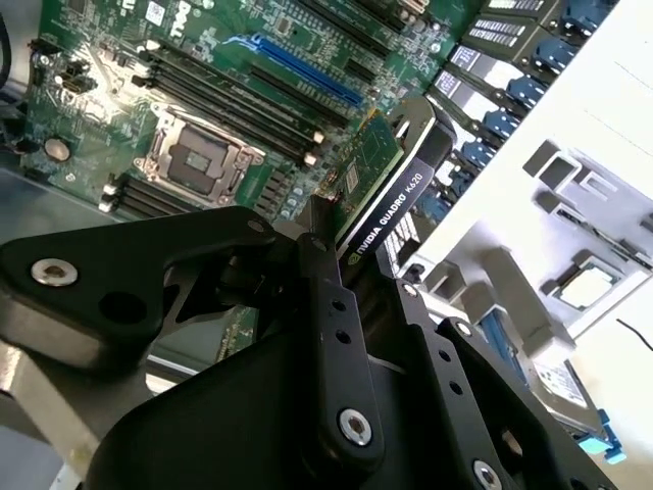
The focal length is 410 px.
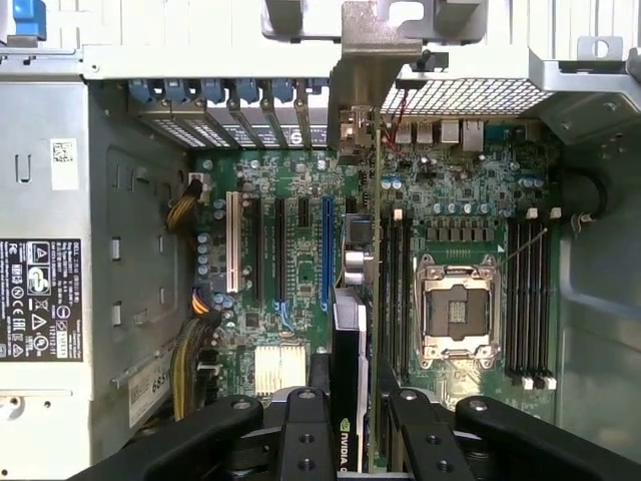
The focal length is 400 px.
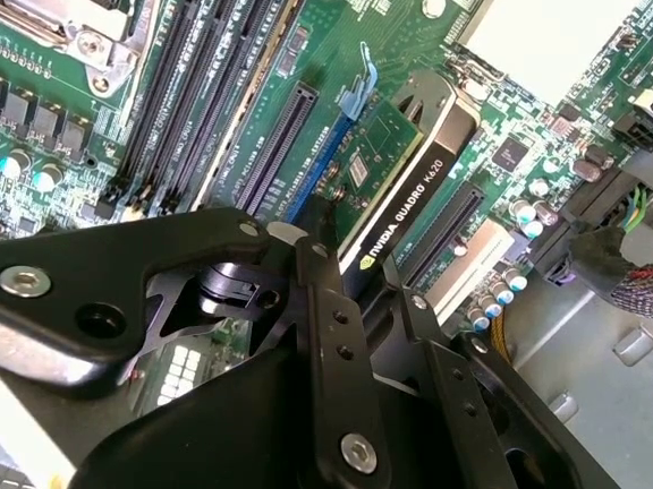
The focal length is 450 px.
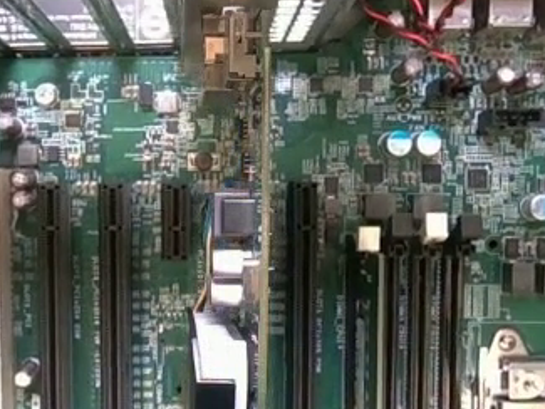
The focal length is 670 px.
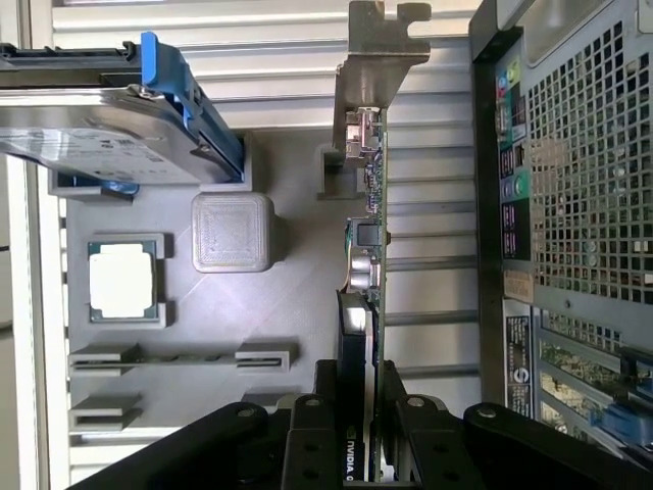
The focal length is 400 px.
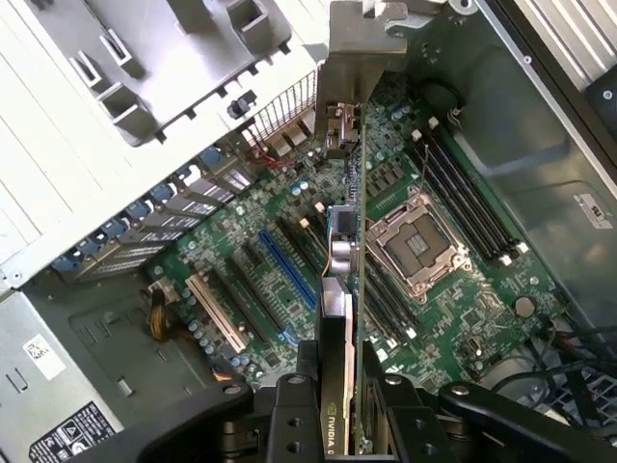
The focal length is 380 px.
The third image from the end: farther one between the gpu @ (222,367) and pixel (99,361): pixel (99,361)
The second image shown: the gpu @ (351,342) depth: 12.8 centimeters
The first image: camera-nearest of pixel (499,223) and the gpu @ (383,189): the gpu @ (383,189)
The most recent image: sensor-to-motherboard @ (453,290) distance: 37.5 centimeters
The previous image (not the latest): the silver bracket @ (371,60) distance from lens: 12.5 centimeters
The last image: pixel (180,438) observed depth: 8.9 centimeters
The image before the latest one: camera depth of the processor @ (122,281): 26.7 centimeters
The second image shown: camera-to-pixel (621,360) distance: 28.0 centimeters
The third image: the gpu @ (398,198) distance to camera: 12.2 centimeters
